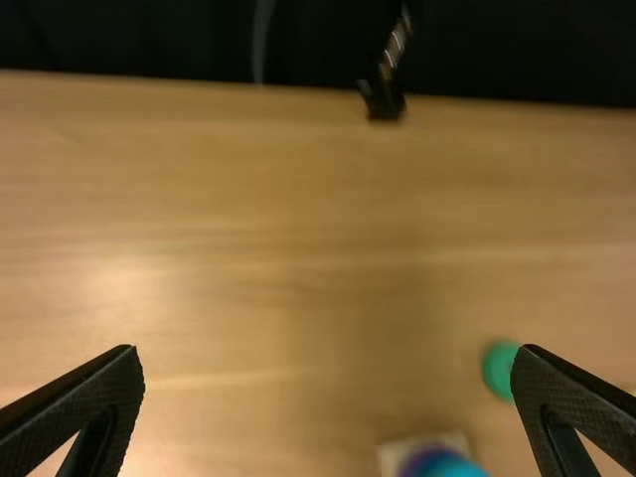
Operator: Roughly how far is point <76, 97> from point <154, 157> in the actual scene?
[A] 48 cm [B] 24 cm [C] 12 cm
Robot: C
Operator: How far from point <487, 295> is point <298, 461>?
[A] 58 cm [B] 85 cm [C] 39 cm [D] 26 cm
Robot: D
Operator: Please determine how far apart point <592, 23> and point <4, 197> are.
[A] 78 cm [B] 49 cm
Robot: A
